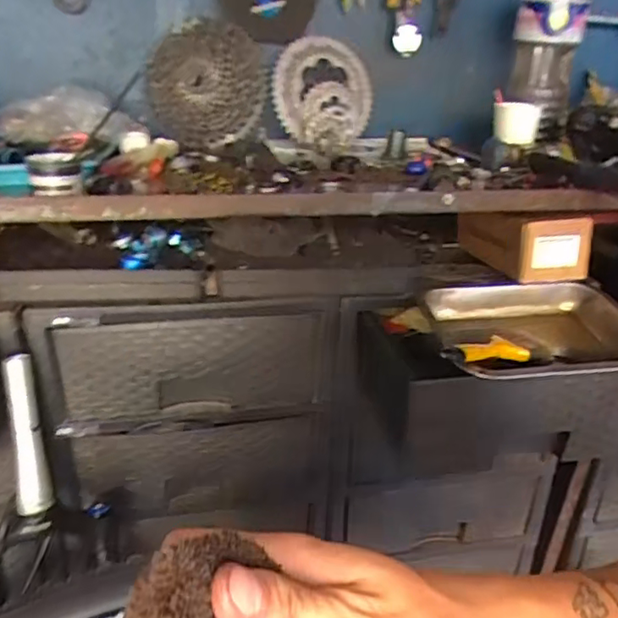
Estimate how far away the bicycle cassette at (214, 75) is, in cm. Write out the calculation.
Endpoints: (207, 17), (207, 149)
True size ≈ 19.5 cm
Size in pixels = 149 - 17 = 132 px
Focal length ≈ 580 px
Distance = focal length · true size / size in pixels = 580 · 19.5 / 132 = 85.7 cm
